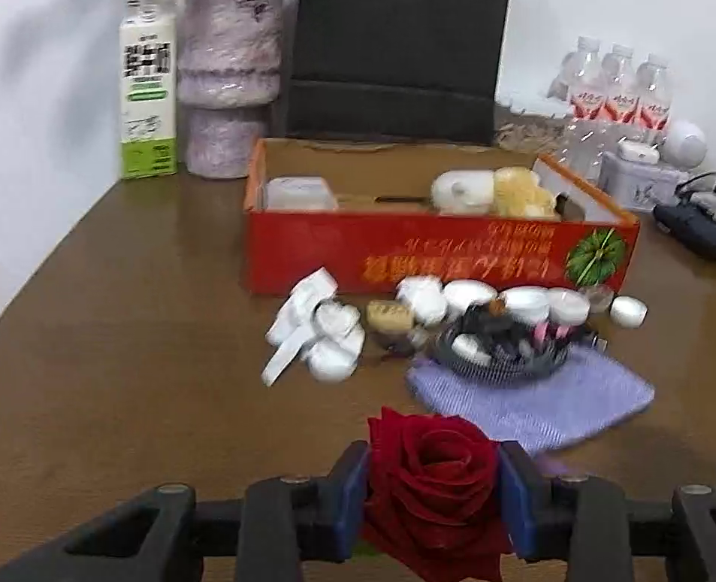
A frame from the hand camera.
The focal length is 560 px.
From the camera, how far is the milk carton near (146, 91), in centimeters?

64.5cm

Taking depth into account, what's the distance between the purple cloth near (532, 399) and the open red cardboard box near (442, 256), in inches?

5.8in

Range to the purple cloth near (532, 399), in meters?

0.326m

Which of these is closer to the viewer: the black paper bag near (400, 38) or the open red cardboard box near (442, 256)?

the open red cardboard box

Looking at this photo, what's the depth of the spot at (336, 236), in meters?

0.414m

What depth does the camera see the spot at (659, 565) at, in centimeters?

21.3cm

